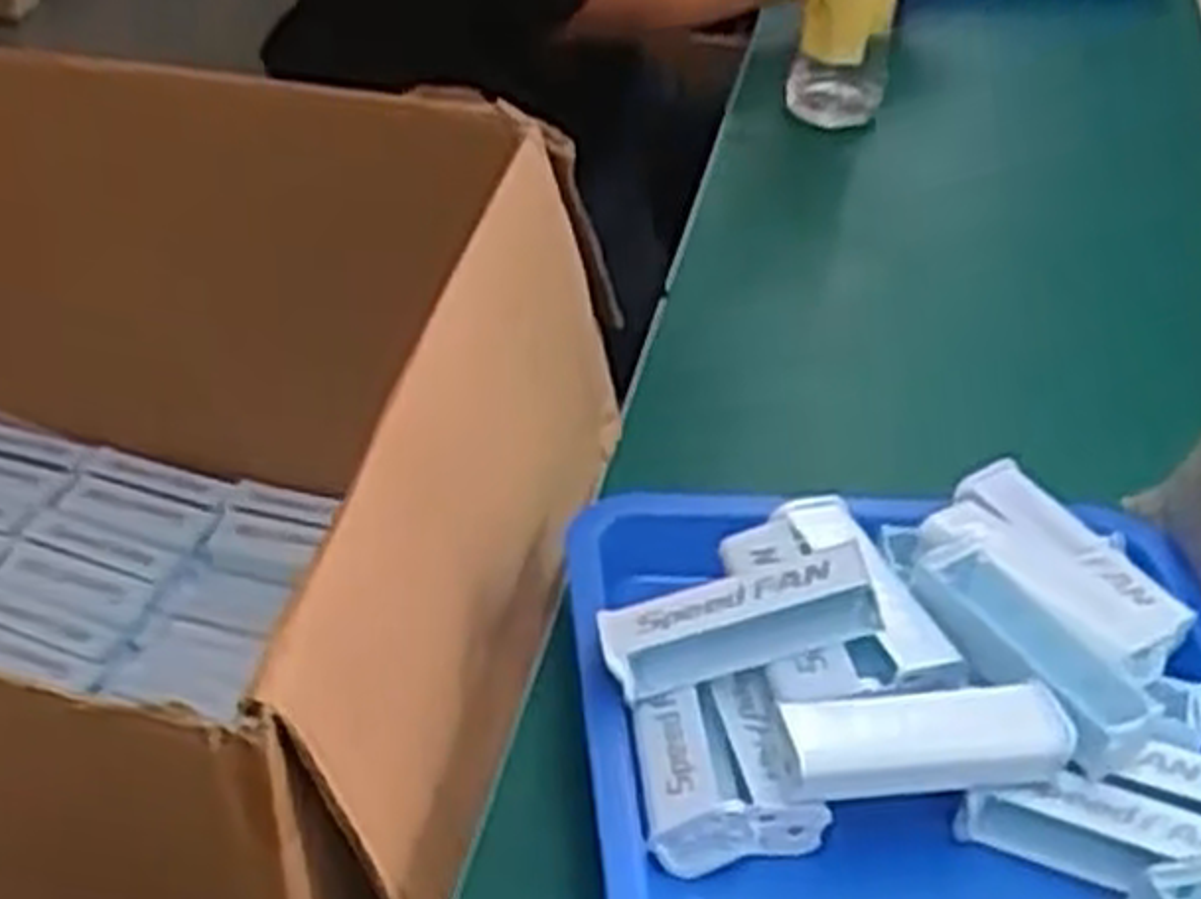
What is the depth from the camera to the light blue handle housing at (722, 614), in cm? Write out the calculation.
Opposite edges: (604, 663), (871, 584)
Actual size parallel to the image plane ≈ 10.4 cm
Size in the image = √((871 - 604)² + (663 - 584)²) = 278 px
Focal length ≈ 1530 px
Depth = focal length × actual size / size in the image = 1530 × 10.4 / 278 = 57.2 cm
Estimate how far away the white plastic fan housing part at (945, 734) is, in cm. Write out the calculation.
Opposite edges: (784, 752), (1076, 729)
Actual size parallel to the image plane ≈ 10.4 cm
Size in the image = √((1076 - 784)² + (752 - 729)²) = 293 px
Depth = focal length × actual size / size in the image = 1530 × 10.4 / 293 = 54.3 cm
